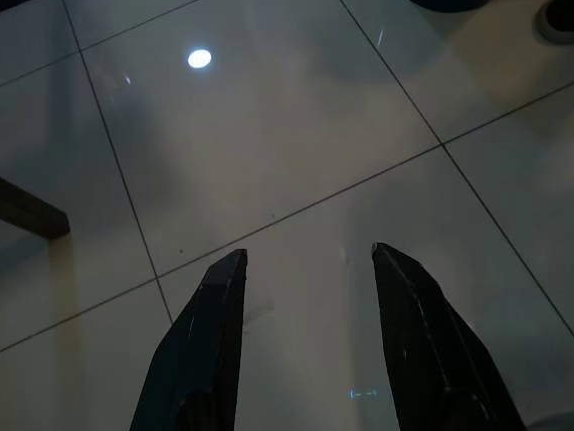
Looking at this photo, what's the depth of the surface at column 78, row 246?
It's 77.5 centimetres away.
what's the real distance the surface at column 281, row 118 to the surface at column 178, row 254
They're about 33.5 centimetres apart.
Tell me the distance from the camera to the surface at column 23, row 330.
I'd say 74.5 centimetres.
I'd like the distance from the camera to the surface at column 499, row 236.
Its depth is about 70.0 centimetres.
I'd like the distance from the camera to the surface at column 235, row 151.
That's 80.3 centimetres.
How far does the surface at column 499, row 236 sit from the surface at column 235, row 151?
Roughly 50.2 centimetres in a straight line.
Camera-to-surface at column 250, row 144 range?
Close to 80.5 centimetres.
